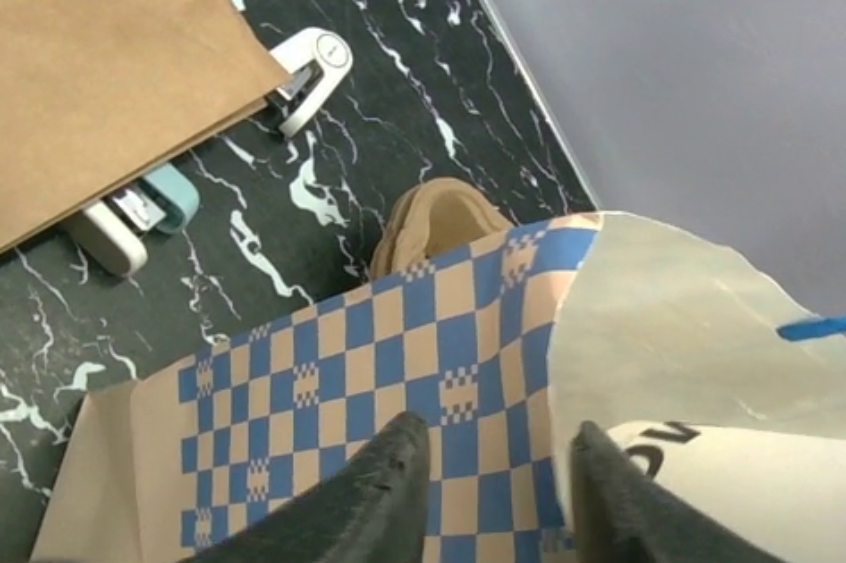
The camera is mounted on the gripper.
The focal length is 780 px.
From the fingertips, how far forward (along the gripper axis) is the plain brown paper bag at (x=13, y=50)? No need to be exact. 19 cm.
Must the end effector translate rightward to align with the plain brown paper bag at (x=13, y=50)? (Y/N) N.
